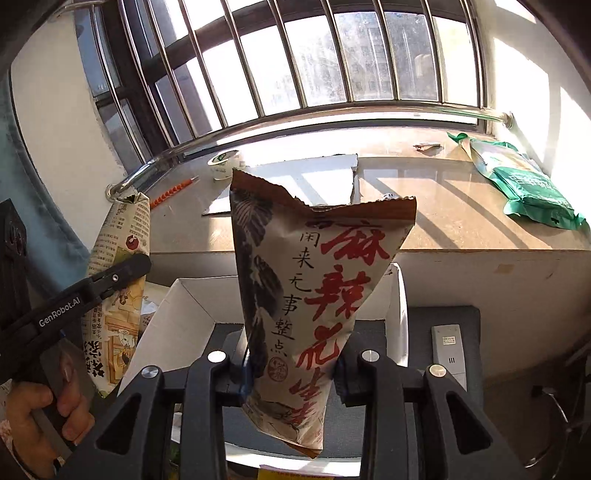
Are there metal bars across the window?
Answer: Yes, there are.
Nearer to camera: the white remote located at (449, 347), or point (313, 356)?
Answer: point (313, 356)
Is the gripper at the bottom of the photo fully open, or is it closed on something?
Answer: It is closed on a snack bag.
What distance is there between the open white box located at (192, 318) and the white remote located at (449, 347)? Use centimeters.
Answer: 37.3
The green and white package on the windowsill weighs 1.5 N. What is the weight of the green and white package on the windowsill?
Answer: 1.5 N
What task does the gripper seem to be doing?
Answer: It seems to be moving a snack bag into or out of a white box.
